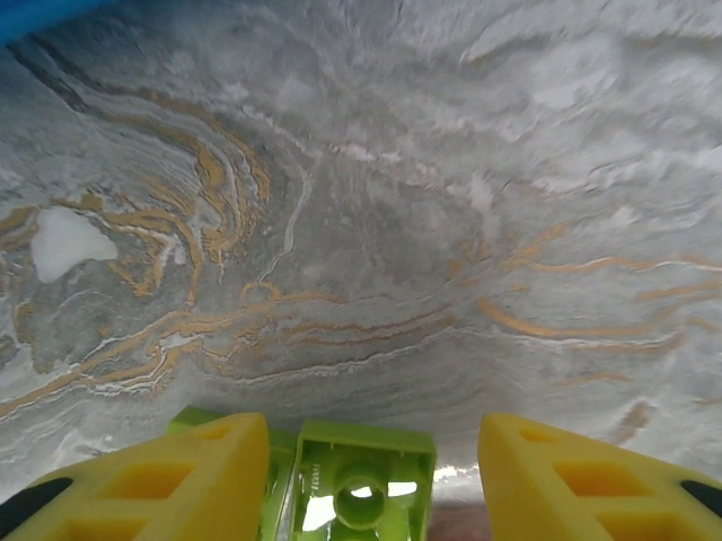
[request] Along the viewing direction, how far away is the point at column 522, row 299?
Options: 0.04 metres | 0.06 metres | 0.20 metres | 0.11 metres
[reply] 0.11 metres
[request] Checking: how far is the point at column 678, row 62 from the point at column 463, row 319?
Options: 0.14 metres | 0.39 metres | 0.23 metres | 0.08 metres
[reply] 0.08 metres
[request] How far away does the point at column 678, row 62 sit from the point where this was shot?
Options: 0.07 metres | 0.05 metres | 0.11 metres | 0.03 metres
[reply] 0.11 metres
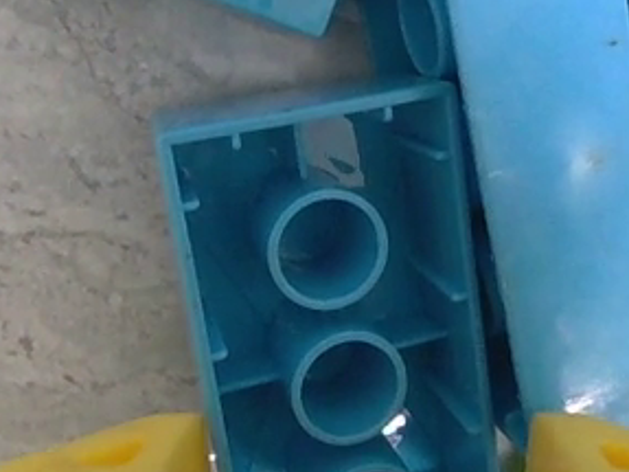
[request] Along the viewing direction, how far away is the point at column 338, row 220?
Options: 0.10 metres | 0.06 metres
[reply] 0.10 metres
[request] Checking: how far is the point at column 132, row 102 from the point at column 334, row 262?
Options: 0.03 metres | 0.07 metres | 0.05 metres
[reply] 0.03 metres
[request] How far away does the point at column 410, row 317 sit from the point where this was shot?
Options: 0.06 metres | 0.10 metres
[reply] 0.10 metres
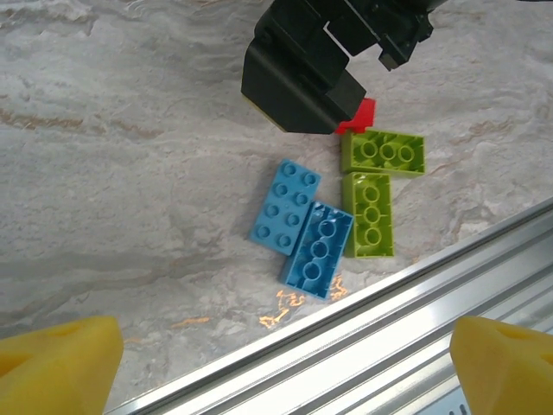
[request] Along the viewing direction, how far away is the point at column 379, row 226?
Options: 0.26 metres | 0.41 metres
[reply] 0.26 metres
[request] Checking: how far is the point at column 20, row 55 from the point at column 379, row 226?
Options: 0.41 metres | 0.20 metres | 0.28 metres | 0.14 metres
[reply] 0.28 metres
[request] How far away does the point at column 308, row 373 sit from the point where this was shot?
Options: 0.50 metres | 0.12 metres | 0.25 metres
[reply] 0.25 metres
